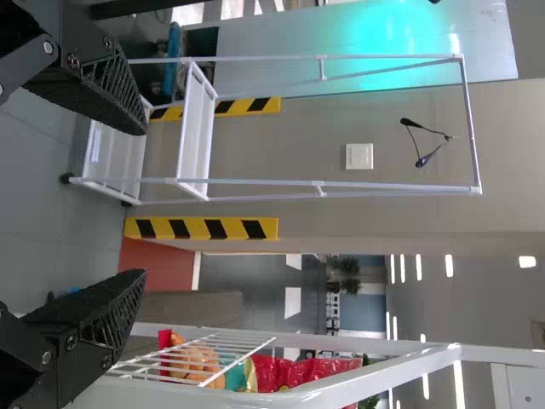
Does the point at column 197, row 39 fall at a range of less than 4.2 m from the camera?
yes
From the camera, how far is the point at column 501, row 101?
The depth of the point at column 501, row 101 is 1.44 m.
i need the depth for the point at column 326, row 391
The point at column 326, row 391 has a depth from the camera of 0.20 m.
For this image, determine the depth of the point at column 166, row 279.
In camera coordinates, the point at column 166, row 279 has a depth of 2.12 m.
